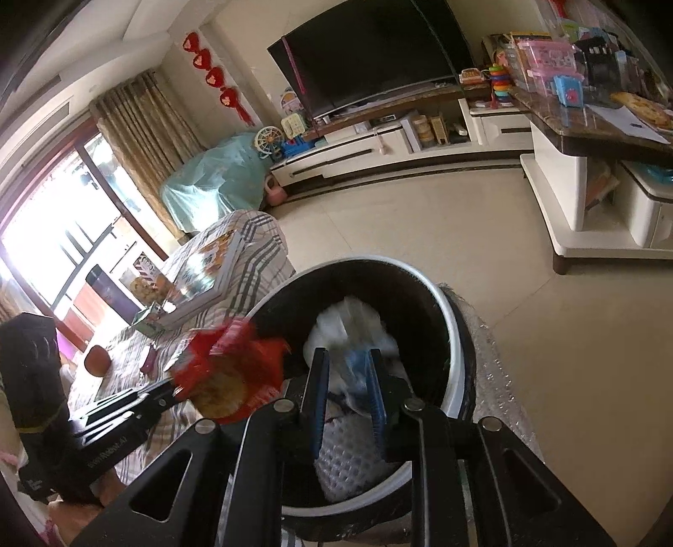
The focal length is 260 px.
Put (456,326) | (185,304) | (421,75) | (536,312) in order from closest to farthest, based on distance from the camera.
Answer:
(456,326), (185,304), (536,312), (421,75)

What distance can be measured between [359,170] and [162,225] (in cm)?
203.7

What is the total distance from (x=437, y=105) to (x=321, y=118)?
80.0cm

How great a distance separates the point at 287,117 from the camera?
1.657 meters

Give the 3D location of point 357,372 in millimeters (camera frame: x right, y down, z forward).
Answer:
(10, 50, 149)

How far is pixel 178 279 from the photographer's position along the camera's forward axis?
43.3cm

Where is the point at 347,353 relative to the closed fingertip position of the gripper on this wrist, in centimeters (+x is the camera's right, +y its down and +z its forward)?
(0.3, 0.5, 3.4)

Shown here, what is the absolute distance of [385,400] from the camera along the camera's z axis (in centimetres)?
7.9

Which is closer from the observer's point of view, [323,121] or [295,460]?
[295,460]

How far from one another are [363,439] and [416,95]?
158.9 centimetres

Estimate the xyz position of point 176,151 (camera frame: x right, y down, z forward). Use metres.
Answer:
(-1.744, -1.452, 2.045)

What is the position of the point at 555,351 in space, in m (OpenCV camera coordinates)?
(0.537, 0.157, 0.470)

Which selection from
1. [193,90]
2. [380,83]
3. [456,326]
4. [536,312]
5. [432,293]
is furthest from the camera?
[193,90]

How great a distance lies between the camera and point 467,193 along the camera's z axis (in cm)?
107.5

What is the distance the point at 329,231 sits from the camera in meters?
1.406

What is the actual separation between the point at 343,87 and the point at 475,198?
1.099 metres

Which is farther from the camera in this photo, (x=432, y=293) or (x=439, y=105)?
(x=439, y=105)

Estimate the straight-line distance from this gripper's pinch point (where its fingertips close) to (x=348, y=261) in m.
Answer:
0.104

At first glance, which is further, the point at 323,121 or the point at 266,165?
the point at 266,165

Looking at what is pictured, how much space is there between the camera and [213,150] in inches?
76.72

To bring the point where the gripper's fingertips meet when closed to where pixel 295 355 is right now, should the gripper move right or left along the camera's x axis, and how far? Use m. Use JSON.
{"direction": "left", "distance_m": 0.045}

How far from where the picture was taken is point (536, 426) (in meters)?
0.390

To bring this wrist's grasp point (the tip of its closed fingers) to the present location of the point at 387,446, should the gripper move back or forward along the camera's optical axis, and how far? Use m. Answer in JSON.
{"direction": "back", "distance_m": 0.067}

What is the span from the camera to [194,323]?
326 millimetres

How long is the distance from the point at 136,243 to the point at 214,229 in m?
0.222

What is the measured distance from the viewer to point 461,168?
4.042 feet

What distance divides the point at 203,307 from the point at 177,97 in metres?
3.076
